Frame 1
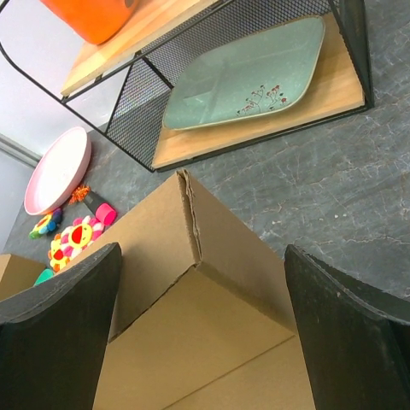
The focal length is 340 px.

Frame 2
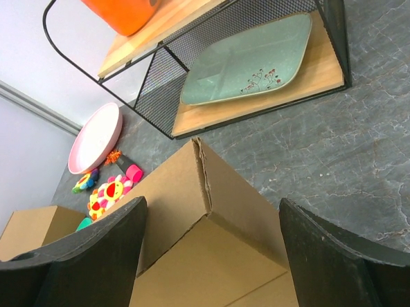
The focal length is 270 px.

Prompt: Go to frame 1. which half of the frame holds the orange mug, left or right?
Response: left

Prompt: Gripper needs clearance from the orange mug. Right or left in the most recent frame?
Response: right

